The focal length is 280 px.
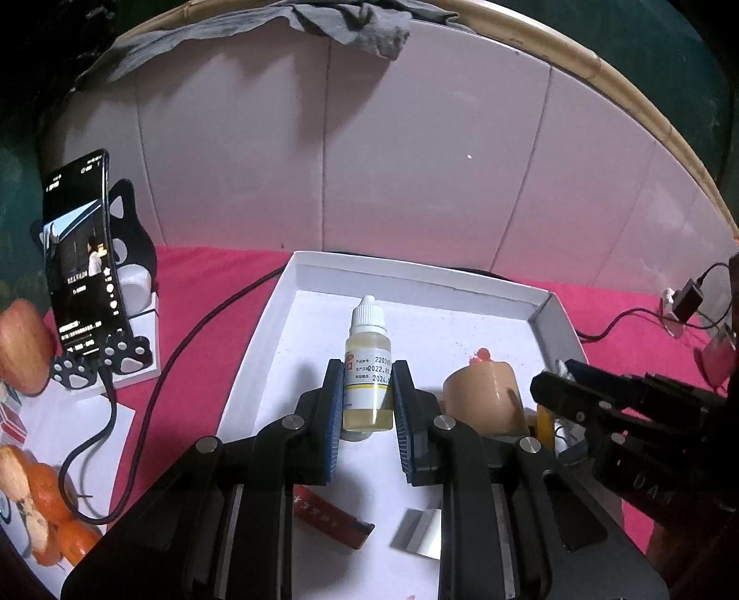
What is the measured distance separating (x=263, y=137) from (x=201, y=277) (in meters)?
0.15

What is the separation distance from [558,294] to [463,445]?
1.067ft

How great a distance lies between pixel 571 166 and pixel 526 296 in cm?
15.3

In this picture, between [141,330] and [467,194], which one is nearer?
[141,330]

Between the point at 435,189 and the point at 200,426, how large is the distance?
275mm

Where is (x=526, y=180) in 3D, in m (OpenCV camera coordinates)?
(0.162, -0.122, 0.233)

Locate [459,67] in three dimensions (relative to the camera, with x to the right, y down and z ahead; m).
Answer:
(0.078, -0.194, 0.164)

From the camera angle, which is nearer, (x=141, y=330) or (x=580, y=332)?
(x=141, y=330)

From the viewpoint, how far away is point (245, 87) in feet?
0.57

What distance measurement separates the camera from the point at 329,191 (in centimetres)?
24.7

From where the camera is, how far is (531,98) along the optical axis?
0.17 m

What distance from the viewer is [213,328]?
213 millimetres

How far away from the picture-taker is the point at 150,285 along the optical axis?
204 mm

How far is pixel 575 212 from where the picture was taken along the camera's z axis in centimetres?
25.0

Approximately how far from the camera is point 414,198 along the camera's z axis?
253 mm

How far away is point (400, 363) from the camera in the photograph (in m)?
0.12

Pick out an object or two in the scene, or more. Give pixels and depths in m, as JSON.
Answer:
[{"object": "white tray", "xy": [416, 273], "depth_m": 0.238}, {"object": "stand", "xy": [137, 237], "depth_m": 0.178}, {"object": "tan block", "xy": [483, 397], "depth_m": 0.145}]

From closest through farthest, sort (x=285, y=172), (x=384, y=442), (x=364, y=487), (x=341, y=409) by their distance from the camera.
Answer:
(x=341, y=409) → (x=364, y=487) → (x=384, y=442) → (x=285, y=172)
